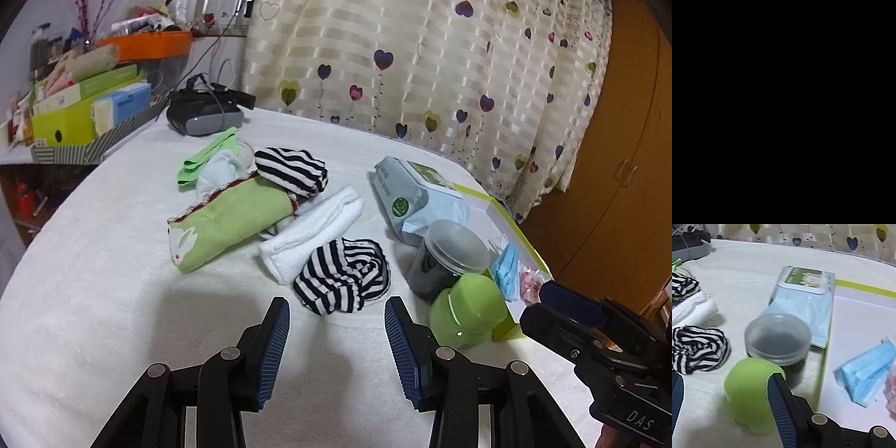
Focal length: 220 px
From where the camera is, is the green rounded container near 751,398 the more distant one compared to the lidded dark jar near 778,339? no
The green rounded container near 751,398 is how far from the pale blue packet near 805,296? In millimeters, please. 151mm
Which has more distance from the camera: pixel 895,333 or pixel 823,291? pixel 895,333
